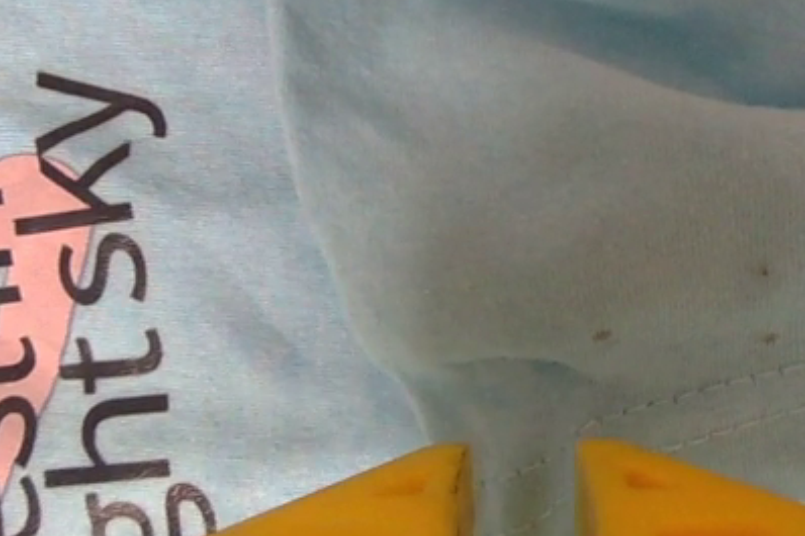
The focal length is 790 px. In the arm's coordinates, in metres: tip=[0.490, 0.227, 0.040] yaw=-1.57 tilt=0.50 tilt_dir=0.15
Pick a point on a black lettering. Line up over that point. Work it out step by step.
Black lettering: at (98, 472)
Going straight down, the gripper lands at: (531, 451)
Error right in the picture ≈ -0.066 m
Error up in the picture ≈ -0.007 m
Picture right, in the arm's axes = (cos(yaw), sin(yaw)) = (cos(-1.57), sin(-1.57)) = (0.001, -1.000)
Picture up, in the arm's axes = (-sin(yaw), cos(yaw)) = (1.000, 0.001)
Move = error right × picture right + error up × picture up = -0.066 × (0.001, -1.000) + (-0.007) × (1.000, 0.001) = (-0.007, 0.066) m
New position = tip + move = (0.490, 0.227) + (-0.007, 0.066) = (0.483, 0.293) m
Length of the move = √((-0.007)² + 0.066²) = 0.066 m
Lined up before the move (within 0.02 m)? 0.066 ≥ 0.02, so no
